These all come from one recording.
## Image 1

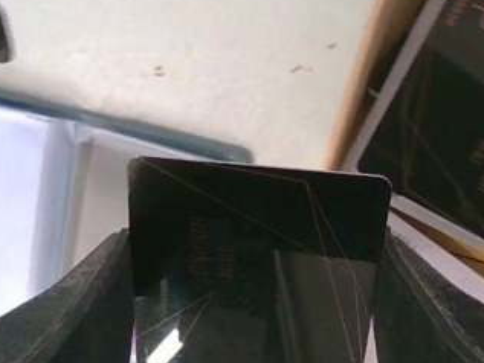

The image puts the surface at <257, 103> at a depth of 26 centimeters.
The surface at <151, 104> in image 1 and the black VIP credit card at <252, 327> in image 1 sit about 15 centimeters from each other.
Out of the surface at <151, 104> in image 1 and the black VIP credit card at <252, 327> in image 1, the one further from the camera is the surface at <151, 104> in image 1.
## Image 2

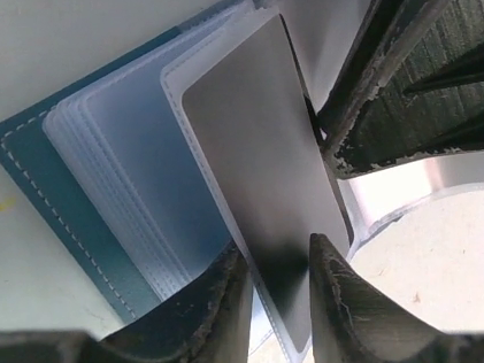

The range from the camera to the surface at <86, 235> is 14 centimeters.
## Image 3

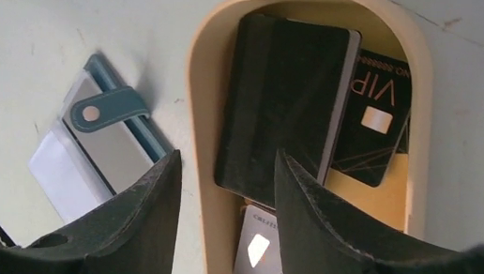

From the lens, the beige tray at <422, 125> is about 15 centimeters away.
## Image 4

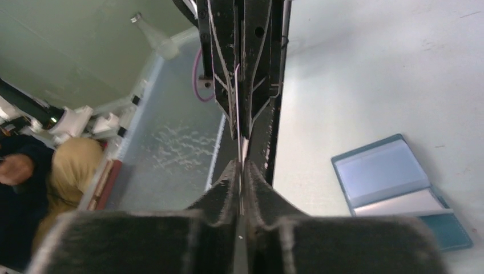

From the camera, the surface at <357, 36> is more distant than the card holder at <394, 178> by 17 centimeters.
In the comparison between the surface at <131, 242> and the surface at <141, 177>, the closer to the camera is the surface at <131, 242>.
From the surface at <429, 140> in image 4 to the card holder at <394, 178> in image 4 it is 8 centimeters.
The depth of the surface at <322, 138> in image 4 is 42 centimeters.
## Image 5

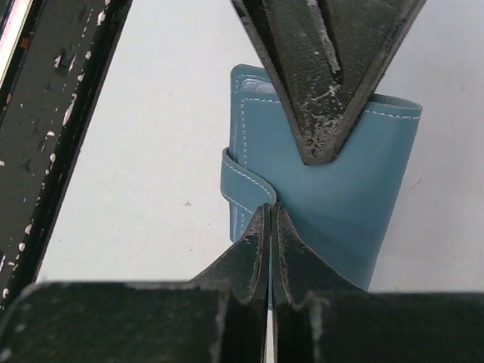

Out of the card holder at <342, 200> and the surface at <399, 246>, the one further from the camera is the surface at <399, 246>.
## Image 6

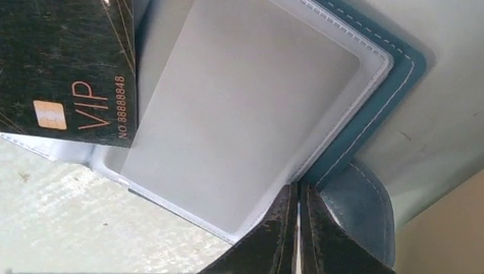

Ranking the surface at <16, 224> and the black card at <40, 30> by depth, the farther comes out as the surface at <16, 224>.
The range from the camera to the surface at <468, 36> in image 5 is 32 centimeters.
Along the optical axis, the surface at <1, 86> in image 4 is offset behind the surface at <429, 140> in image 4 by 40 centimeters.
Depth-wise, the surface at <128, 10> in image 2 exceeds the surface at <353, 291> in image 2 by 4 centimeters.
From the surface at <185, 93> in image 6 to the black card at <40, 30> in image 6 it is 4 centimeters.
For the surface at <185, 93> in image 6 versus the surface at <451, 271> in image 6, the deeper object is the surface at <185, 93> in image 6.
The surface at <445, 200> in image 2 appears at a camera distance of 22 centimeters.
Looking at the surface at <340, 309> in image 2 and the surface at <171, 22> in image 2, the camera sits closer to the surface at <340, 309> in image 2.
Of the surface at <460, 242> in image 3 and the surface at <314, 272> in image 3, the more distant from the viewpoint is the surface at <460, 242> in image 3.
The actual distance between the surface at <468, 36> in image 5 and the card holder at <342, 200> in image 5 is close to 29 centimeters.
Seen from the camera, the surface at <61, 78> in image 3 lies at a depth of 31 centimeters.
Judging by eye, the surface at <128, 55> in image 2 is 14 centimeters from the camera.
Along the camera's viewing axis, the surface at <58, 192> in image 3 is 34 centimeters out.
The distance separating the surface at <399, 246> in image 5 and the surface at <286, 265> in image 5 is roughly 26 centimeters.
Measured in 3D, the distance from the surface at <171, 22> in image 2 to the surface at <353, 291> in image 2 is 9 centimeters.
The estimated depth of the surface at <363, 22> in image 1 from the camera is 24 centimeters.
